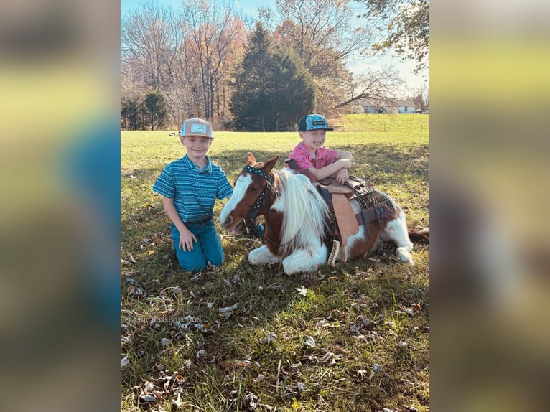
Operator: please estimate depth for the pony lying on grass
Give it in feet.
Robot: The camera's distance to the pony lying on grass comes out to 8.4 feet.
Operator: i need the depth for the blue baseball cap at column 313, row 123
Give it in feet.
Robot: Relative to the camera, the blue baseball cap at column 313, row 123 sits at a depth of 8.5 feet.
